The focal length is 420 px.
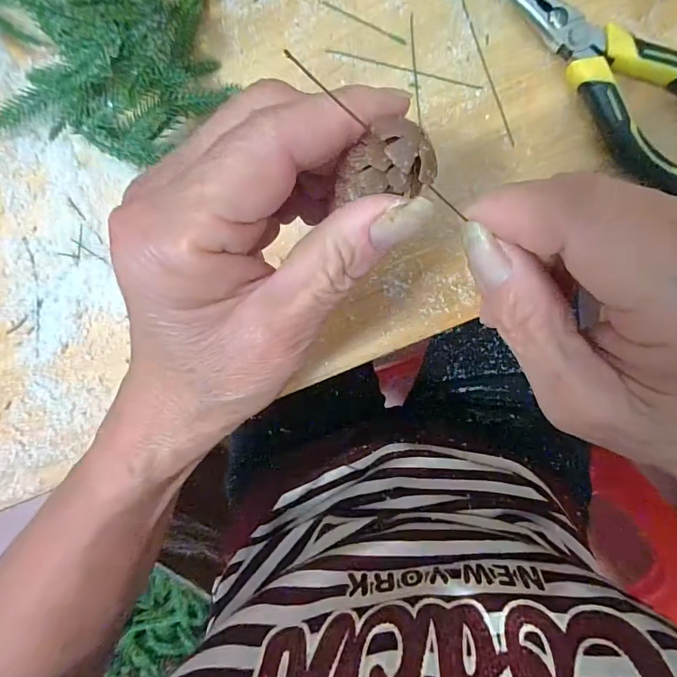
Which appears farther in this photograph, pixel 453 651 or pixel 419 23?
pixel 419 23

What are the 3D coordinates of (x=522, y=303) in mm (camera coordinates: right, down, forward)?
(54, -11, 116)

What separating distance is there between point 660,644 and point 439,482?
15.0cm

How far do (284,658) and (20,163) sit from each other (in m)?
0.311

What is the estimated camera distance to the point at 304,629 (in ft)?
0.680

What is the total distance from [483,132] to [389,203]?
0.157 meters

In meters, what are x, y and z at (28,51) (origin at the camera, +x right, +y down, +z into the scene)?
(-0.181, -0.171, 0.259)

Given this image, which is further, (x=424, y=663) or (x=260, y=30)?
(x=260, y=30)

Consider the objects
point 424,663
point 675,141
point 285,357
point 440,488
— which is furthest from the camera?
point 440,488

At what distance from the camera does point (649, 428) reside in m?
0.112

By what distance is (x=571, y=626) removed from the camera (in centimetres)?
19.7

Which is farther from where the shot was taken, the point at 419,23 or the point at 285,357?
the point at 419,23

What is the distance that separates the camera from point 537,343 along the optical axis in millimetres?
116

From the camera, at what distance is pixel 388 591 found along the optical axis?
0.219 metres

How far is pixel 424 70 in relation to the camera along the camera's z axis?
227 millimetres

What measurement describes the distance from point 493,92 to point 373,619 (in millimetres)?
281

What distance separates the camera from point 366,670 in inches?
7.17

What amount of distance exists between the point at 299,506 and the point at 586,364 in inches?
10.58

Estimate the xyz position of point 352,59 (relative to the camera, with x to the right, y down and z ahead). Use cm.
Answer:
(0.9, -16.1, 23.2)

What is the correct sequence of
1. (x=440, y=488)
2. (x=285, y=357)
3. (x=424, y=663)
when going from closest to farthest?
(x=285, y=357)
(x=424, y=663)
(x=440, y=488)

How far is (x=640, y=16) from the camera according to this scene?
0.205 meters

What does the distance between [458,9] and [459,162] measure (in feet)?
0.278

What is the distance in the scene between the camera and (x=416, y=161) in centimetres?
10.7
